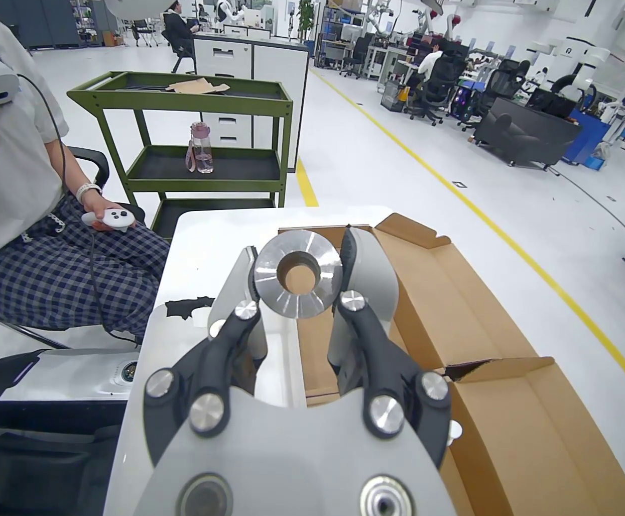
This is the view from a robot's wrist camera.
Of the surface at (189, 242) and the surface at (92, 9), the lower depth value goes to the surface at (189, 242).
Between the surface at (378, 136) and the surface at (504, 375), the one lying at greater depth is the surface at (378, 136).
Looking at the surface at (531, 279) and the surface at (358, 264), the camera sits closer to the surface at (358, 264).
The segment joining the surface at (358, 264) and the surface at (531, 279) has a length of 6 feet.
